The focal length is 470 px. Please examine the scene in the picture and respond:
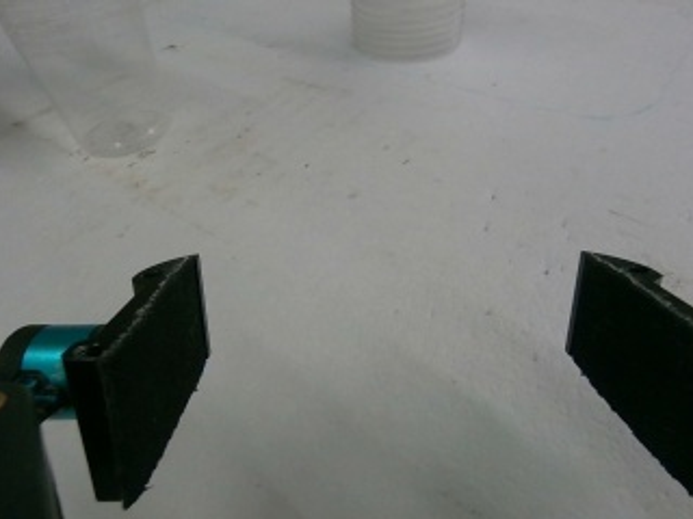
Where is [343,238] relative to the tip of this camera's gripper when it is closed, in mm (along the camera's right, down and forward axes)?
(-8, -14, 62)

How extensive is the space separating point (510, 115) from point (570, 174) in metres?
0.053

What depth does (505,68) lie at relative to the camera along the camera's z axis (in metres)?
0.269

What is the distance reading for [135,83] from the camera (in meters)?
0.219

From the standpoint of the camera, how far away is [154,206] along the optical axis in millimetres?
197

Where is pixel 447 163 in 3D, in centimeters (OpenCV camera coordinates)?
(4.4, -4.2, 20.5)

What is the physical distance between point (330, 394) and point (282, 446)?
0.061 ft

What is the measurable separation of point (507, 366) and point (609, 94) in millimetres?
179

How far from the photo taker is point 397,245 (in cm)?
17.0

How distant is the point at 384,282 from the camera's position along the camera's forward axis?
6.19 inches

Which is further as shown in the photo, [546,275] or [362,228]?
[362,228]

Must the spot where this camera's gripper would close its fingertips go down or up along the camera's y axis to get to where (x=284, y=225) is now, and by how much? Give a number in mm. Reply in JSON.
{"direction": "up", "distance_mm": 19}

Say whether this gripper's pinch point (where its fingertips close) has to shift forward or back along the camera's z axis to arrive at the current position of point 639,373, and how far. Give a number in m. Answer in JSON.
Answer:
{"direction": "back", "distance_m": 0.034}

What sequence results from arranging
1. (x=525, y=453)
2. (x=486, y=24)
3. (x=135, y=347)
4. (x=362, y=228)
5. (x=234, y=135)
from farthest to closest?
(x=486, y=24), (x=234, y=135), (x=362, y=228), (x=525, y=453), (x=135, y=347)

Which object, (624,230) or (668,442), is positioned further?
(624,230)

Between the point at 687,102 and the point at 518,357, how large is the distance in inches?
7.10

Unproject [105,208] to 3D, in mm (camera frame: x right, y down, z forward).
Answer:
(-103, -22, 199)

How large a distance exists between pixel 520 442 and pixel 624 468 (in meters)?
0.023

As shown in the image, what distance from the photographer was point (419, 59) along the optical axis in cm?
28.3

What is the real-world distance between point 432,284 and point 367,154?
8.3cm

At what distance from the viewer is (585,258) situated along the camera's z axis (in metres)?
0.092

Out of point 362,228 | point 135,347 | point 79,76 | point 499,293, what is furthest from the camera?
point 79,76

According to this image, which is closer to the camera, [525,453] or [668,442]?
[668,442]

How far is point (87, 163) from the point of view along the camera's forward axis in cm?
22.7

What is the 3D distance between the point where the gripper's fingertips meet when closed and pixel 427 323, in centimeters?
3.8

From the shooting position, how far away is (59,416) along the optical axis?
64mm

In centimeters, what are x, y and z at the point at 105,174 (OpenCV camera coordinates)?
(-11.4, -4.0, 21.8)
